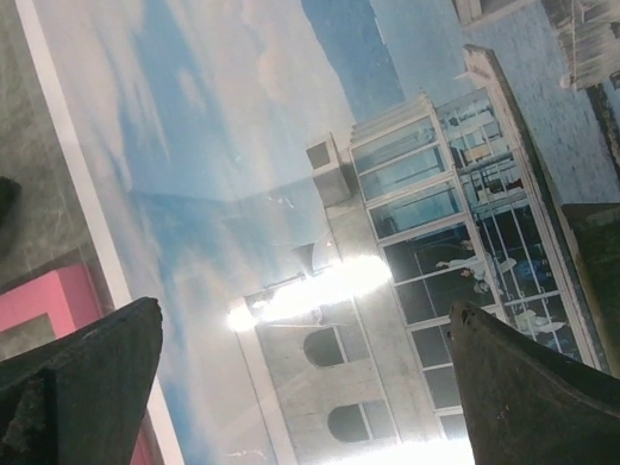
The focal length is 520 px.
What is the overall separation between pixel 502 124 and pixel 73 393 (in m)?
0.157

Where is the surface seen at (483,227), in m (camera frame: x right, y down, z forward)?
(0.064, -0.002, 0.189)

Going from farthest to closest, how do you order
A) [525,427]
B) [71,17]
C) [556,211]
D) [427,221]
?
[71,17] → [427,221] → [556,211] → [525,427]

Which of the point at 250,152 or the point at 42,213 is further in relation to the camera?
the point at 42,213

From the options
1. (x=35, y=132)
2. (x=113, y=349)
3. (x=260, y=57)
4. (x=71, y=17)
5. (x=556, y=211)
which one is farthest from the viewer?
(x=35, y=132)

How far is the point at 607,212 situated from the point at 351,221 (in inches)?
3.68

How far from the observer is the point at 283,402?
0.240 meters

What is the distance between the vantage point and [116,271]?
0.287m

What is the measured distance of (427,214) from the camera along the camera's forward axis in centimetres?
19.8

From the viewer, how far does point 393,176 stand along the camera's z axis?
20.4 cm

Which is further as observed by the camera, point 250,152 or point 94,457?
point 250,152

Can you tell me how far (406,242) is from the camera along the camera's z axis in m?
0.204

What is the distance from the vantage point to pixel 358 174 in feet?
0.691

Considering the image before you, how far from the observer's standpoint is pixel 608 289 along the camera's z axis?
0.171m

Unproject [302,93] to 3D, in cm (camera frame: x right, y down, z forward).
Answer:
(-0.3, -5.8, 21.9)

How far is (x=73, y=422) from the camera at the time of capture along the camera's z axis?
0.321 ft

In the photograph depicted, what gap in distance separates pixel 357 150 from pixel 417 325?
0.074 m

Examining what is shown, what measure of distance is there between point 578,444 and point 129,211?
0.816 feet

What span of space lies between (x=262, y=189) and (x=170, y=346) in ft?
0.336

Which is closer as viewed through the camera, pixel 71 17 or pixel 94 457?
pixel 94 457

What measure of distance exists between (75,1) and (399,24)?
184 mm

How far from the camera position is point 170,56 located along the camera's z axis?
9.86 inches

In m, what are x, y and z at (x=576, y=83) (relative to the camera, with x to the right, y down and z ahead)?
(0.089, -0.049, 0.169)
